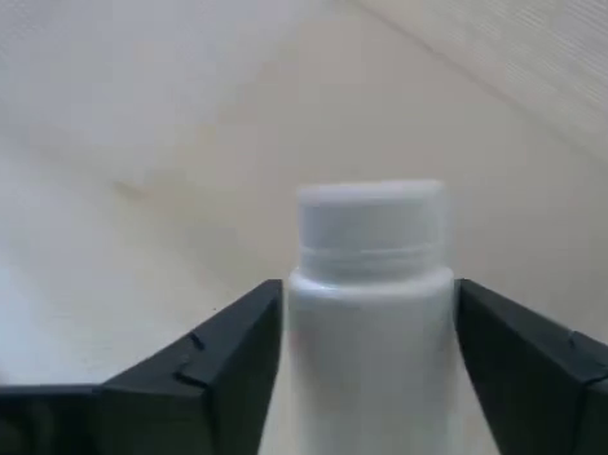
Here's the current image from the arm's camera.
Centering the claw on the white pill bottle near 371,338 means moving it 3 millimeters to the left and 2 millimeters down.
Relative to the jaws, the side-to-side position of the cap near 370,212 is 3 millimeters to the left.
